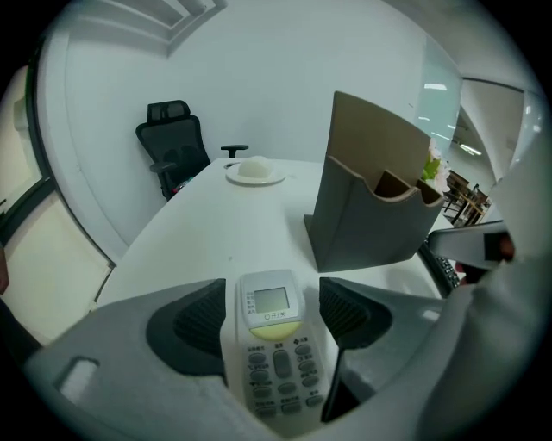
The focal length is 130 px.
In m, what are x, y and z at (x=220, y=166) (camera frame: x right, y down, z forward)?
(-0.168, -0.157, 0.365)

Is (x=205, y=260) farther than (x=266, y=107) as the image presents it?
No

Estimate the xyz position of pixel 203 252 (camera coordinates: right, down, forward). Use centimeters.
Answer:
(-8.4, 4.1, 13.7)

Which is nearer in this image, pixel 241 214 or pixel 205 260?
pixel 205 260

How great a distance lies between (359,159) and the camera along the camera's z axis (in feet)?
0.380

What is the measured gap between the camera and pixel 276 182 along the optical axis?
284 millimetres

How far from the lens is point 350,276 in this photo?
0.126m

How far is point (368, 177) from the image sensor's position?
12.6cm

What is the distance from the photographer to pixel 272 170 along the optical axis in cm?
32.2

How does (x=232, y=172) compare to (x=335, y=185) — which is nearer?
(x=335, y=185)

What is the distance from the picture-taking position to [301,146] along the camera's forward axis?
104.8 centimetres

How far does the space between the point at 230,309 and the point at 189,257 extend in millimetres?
77

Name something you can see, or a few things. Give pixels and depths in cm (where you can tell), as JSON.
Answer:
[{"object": "black office chair", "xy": [172, 142], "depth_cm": 74.0}, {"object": "white wall", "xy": [285, 77]}]

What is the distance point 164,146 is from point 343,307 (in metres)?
1.186

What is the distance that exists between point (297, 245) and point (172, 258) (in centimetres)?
15.1

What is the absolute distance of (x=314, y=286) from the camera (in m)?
0.118

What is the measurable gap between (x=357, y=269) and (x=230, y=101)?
1.281 metres

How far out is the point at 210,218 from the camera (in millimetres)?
184
